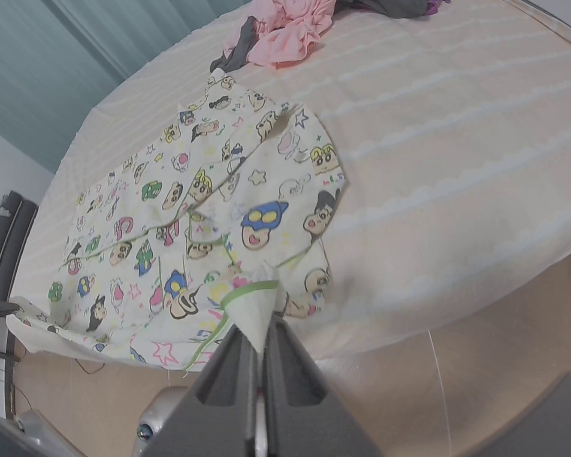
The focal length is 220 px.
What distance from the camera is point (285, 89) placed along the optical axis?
33.3 centimetres

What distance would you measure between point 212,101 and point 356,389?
2.400 ft

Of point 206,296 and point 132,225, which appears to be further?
point 132,225

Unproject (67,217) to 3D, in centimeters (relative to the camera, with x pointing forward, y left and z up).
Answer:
(45.9, 63.1, 1.6)

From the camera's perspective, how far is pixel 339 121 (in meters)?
0.27

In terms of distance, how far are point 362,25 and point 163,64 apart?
0.89 meters

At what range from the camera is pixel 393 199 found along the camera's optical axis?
208 mm

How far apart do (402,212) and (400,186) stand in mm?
29

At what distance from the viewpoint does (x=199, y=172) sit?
11.73 inches

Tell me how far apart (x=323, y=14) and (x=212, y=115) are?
365 mm

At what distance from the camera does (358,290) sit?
0.19 meters

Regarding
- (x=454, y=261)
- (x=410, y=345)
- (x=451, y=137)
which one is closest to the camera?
(x=454, y=261)

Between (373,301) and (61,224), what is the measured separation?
0.79 meters

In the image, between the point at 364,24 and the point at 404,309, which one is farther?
the point at 364,24

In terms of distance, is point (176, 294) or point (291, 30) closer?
point (176, 294)

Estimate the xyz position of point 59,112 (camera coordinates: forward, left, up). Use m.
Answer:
(1.128, 1.928, 0.965)

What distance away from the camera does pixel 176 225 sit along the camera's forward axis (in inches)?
11.04

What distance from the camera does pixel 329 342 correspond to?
196 mm

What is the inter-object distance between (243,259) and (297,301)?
0.07 m

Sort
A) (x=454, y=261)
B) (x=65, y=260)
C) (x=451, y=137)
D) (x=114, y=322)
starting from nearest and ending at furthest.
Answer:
1. (x=454, y=261)
2. (x=451, y=137)
3. (x=114, y=322)
4. (x=65, y=260)

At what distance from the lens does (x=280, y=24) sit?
0.39 meters

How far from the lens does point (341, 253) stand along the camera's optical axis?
20.6 centimetres

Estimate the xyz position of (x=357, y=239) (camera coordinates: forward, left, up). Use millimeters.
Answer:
(207, -68, -11)
